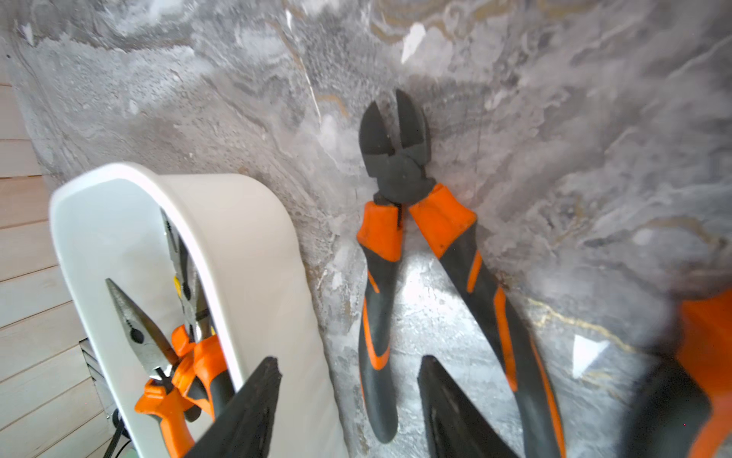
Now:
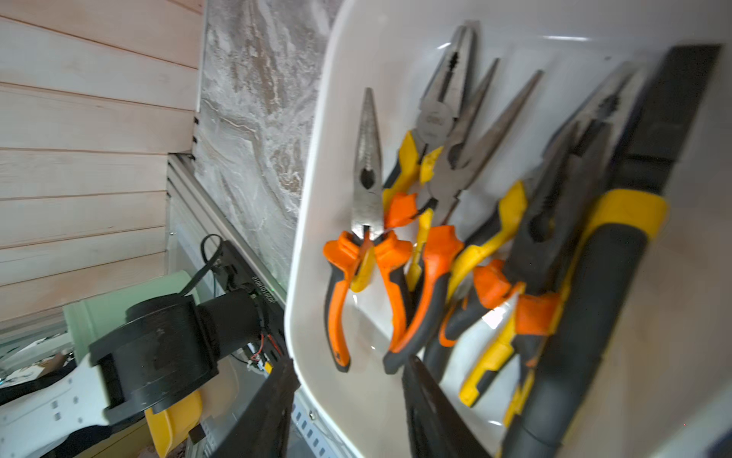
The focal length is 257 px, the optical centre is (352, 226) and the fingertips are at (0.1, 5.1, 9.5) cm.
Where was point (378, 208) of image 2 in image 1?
[157, 351]
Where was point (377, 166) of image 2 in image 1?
[141, 324]
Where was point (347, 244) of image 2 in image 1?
[151, 389]
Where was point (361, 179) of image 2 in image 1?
[133, 338]
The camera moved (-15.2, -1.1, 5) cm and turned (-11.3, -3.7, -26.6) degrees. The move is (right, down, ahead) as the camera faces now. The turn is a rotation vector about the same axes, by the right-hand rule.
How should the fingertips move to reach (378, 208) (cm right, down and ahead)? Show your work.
Same point in image 1: (157, 351)
Lens distortion: small
Without the rotation = (157, 351) rotated by (11.3, 3.7, 26.6) degrees = (167, 205)
Disparity in x = 167 - 378 = -211 px
Pixels from centre = 167 - 352 = -185 px
Depth = (focal length × move right - pixels from centre × move ahead) / disparity = (257 × (-15.2) - (-185) × 5) / (-211) = (-3906.4 - (-925)) / (-211) = -2981.4 / (-211) = 14.1 cm
Right of the camera = (x - centre x) × depth / focal length = (378 - 352) × 14.1 / 257 = 1.4 cm
Down from the camera = (y - centre y) × depth / focal length = (208 - 226) × 14.1 / 257 = -1.0 cm
From the fingertips = (right, down, depth) - fingertips = (1.4, -1.0, 14.1) - (0.1, 5.1, 9.5) = (1.3, -6.1, 4.6) cm
If I closed now, would that point be between the fingertips? no
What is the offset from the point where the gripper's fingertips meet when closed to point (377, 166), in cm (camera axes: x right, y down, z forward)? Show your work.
Same point in image 1: (141, 324)
Lens distortion: small
Without the rotation = (141, 324) rotated by (11.3, 3.7, 26.6) degrees = (162, 175)
Disparity in x = 162 - 377 = -215 px
Pixels from centre = 162 - 352 = -190 px
Depth = (focal length × move right - pixels from centre × move ahead) / disparity = (257 × (-15.2) - (-190) × 5) / (-215) = (-3906.4 - (-950)) / (-215) = -2956.4 / (-215) = 13.8 cm
Right of the camera ≈ 1.4 cm
Down from the camera ≈ -3.0 cm
From the fingertips = (right, down, depth) - fingertips = (1.4, -3.0, 13.8) - (0.1, 5.1, 9.5) = (1.3, -8.1, 4.3) cm
If I closed now, would that point be between the fingertips? no
